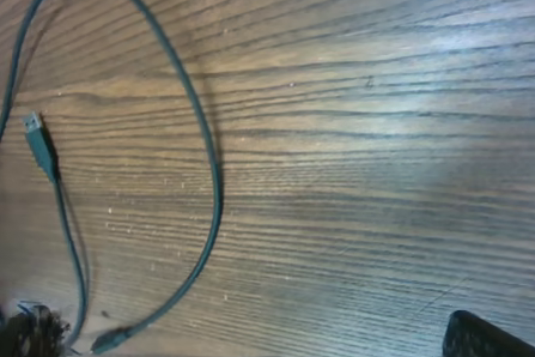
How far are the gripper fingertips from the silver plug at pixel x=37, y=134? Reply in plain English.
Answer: The gap between the jaw tips and the silver plug at pixel x=37, y=134 is about 24.5 cm.
